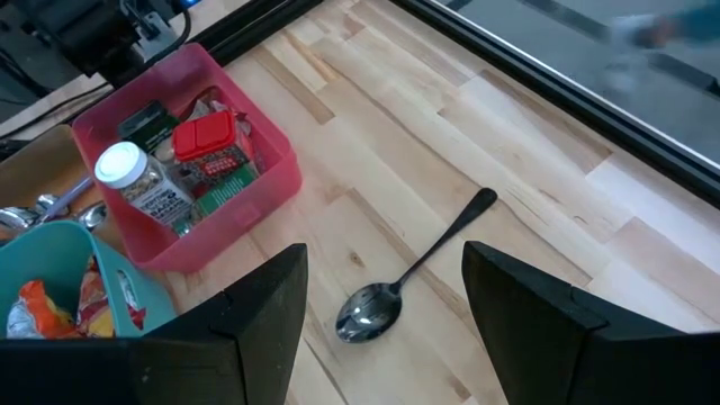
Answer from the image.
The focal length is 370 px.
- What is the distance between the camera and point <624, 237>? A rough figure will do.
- Roughly 0.33 metres
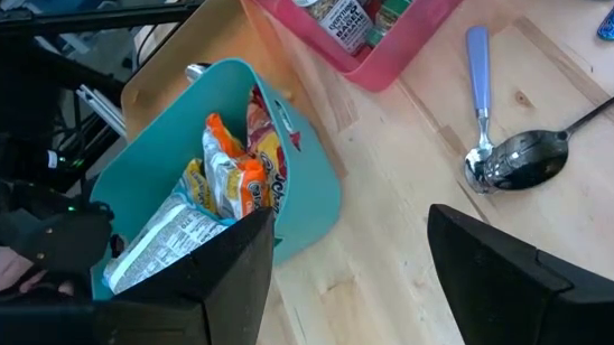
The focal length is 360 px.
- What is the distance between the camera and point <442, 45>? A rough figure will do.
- Roughly 0.36 metres
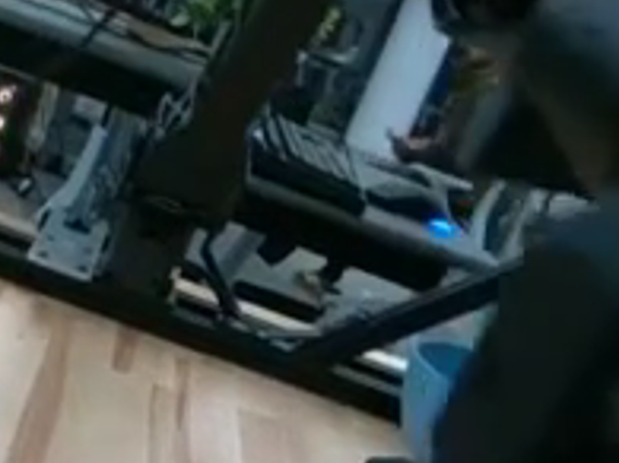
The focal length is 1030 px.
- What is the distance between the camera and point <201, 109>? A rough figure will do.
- Roughly 0.68 metres
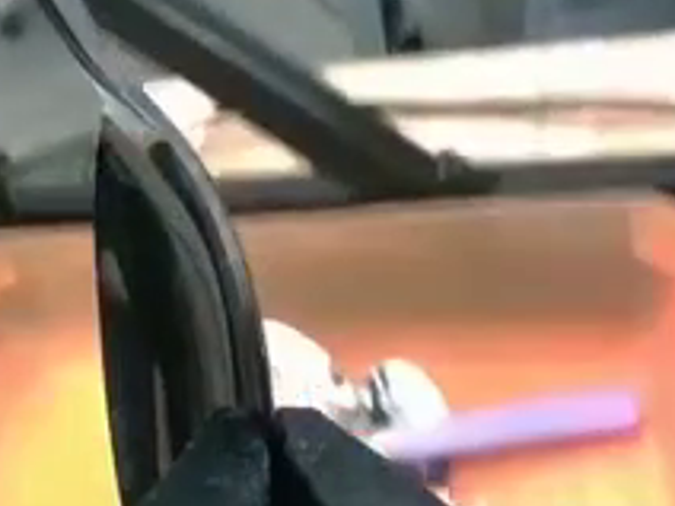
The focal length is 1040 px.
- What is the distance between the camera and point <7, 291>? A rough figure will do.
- Roughly 0.38 metres
